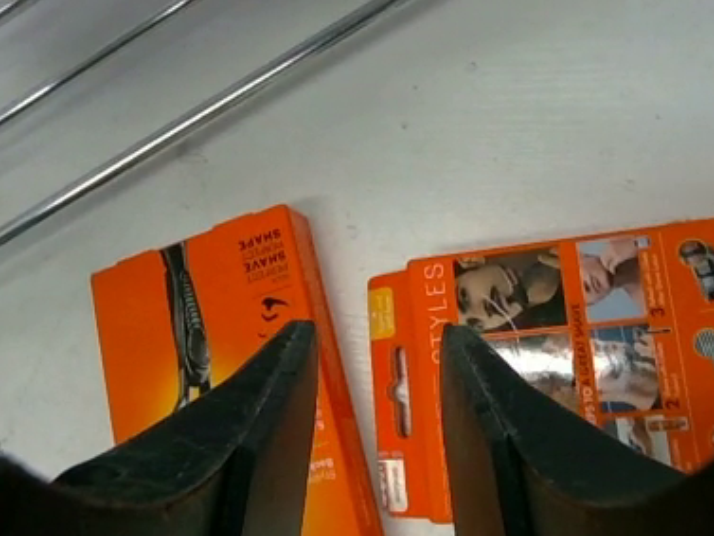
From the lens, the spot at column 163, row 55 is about 37.6cm away.
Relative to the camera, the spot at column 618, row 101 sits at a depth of 30.0cm.
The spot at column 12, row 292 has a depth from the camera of 38.2cm.
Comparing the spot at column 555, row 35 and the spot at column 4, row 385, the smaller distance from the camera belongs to the spot at column 555, row 35.
